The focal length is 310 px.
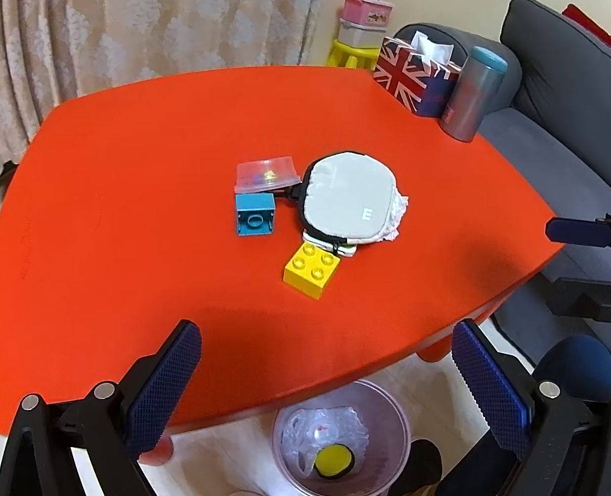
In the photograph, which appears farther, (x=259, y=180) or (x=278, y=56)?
(x=278, y=56)

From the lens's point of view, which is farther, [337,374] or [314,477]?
[314,477]

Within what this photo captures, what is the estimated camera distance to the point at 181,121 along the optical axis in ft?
1.190

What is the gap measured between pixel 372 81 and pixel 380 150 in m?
0.271

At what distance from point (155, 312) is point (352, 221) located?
171 millimetres

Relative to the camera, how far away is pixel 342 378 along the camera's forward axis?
20.5 cm

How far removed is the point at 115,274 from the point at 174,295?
5.8cm

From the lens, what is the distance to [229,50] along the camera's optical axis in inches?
42.42

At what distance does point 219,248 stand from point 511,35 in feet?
3.801

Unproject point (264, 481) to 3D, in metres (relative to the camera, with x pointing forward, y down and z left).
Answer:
(0.486, 0.465, 0.091)

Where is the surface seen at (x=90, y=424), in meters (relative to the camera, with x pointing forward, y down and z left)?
(0.053, 0.044, 0.054)

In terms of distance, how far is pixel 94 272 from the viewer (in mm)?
213

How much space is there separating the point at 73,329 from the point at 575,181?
0.983m

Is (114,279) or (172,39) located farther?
(172,39)

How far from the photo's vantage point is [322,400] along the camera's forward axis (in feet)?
1.742

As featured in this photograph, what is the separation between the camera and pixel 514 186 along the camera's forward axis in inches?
15.52

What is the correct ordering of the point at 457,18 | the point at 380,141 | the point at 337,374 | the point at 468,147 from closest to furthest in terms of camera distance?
the point at 337,374
the point at 380,141
the point at 468,147
the point at 457,18

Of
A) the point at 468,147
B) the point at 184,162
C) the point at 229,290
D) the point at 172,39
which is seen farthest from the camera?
the point at 172,39

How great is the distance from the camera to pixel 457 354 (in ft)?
0.329

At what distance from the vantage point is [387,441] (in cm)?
44.5

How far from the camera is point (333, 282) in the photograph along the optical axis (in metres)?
0.245

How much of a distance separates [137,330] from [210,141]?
0.234 meters

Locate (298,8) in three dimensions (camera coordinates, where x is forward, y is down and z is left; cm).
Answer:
(107.8, -106.1, 5.0)
